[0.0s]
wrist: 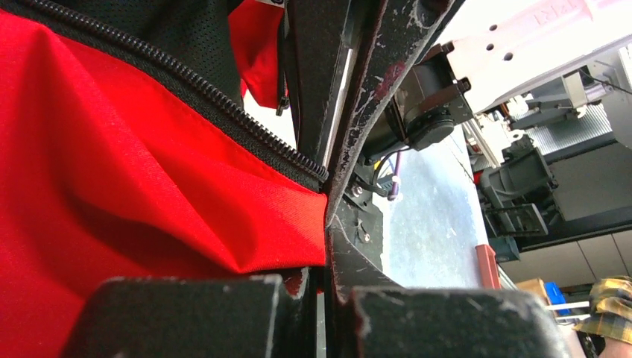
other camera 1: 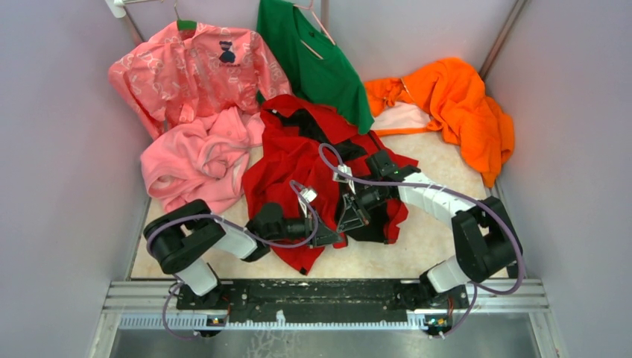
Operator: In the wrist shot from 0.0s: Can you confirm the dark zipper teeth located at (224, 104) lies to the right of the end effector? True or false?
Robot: false
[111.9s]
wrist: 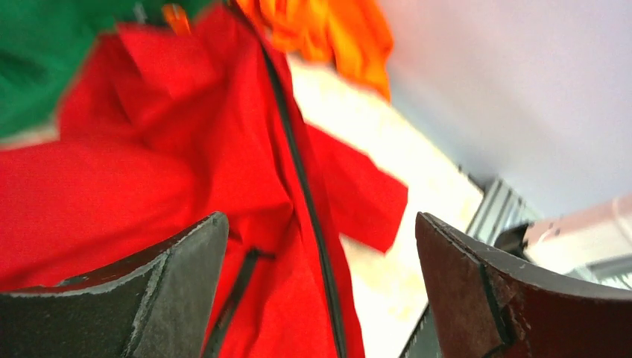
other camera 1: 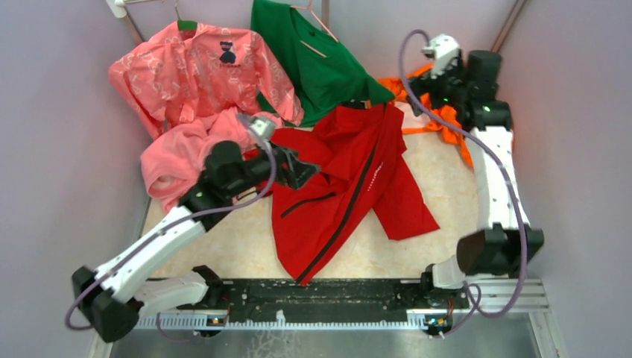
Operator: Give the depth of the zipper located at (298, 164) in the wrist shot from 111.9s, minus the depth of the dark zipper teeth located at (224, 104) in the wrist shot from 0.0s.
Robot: 11.8 inches
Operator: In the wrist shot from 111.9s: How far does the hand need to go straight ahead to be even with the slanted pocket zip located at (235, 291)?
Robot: about 1.8 inches
